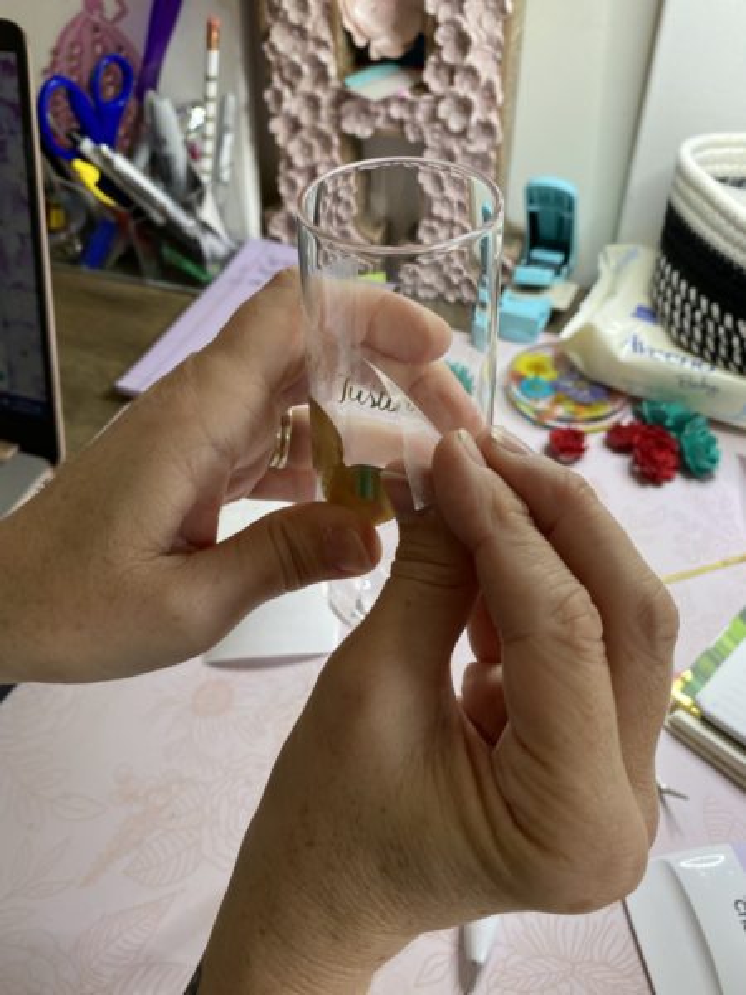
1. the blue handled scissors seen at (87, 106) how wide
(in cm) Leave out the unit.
7.2
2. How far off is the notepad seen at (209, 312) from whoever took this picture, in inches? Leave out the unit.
33.6
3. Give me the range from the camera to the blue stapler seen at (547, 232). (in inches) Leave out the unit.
33.2
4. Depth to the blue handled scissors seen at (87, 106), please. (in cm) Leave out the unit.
84.2
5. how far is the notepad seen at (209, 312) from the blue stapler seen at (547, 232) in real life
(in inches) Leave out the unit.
8.7
